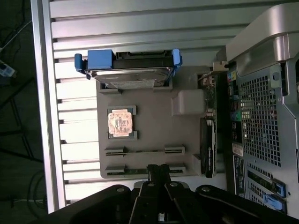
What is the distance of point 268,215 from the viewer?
0.077m

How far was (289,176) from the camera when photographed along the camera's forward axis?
0.201m

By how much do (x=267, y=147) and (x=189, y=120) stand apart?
13.8cm

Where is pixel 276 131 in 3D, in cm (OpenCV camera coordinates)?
(15.0, 2.3, 21.7)

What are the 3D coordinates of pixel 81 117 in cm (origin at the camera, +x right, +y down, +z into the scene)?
(-13.1, 1.1, 35.7)

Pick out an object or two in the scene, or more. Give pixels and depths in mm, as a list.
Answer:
- ram [126, 171]: 335 mm
- drive [129, 75]: 217 mm
- processor [120, 122]: 334 mm

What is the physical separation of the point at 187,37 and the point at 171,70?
17.8 centimetres

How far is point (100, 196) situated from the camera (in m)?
0.093

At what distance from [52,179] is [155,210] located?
351 mm

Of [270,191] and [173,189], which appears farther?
[270,191]

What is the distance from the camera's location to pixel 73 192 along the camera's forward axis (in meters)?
0.357

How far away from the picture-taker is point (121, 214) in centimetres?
9.6

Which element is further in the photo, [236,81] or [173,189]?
[236,81]

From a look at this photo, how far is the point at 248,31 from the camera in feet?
0.761

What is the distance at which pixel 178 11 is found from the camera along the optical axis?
0.356 m

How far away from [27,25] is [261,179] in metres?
1.450

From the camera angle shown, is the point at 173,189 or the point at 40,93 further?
the point at 40,93

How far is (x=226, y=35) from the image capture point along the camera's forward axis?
1.162 ft
